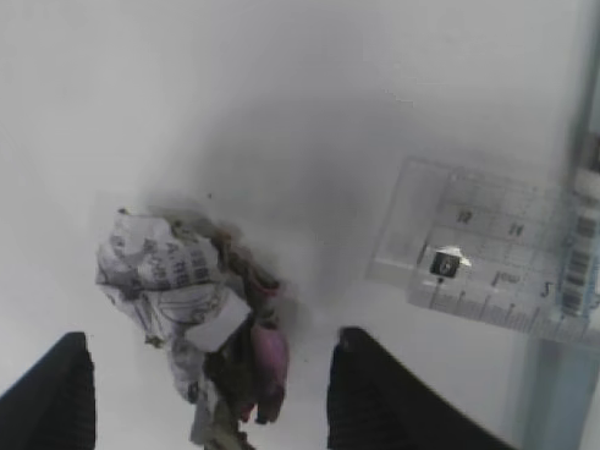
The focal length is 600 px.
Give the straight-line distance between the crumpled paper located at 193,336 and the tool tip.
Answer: 0.5 centimetres
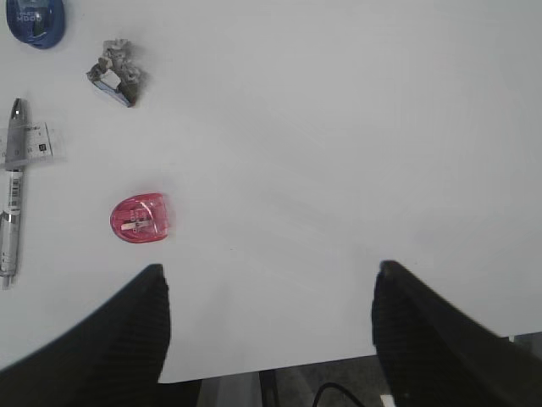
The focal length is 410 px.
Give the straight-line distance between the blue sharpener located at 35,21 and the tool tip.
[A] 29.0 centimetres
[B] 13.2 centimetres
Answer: A
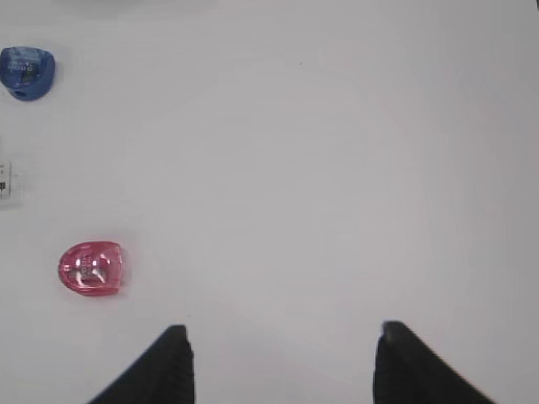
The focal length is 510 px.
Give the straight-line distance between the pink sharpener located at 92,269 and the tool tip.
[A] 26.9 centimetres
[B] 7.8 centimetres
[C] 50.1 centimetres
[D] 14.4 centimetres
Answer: A
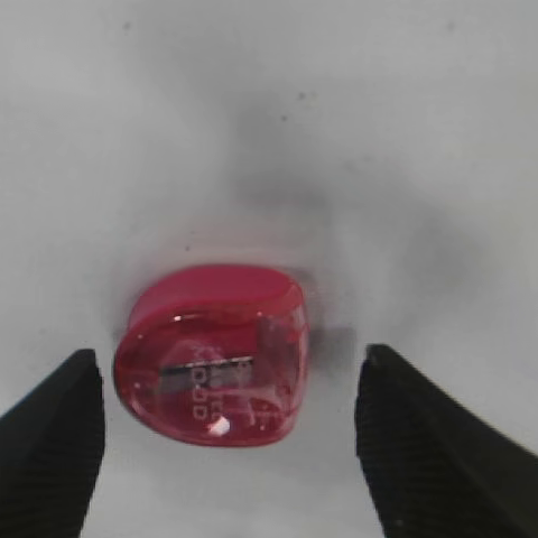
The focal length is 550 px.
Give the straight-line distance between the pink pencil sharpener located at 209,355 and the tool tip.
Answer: 1.1 centimetres
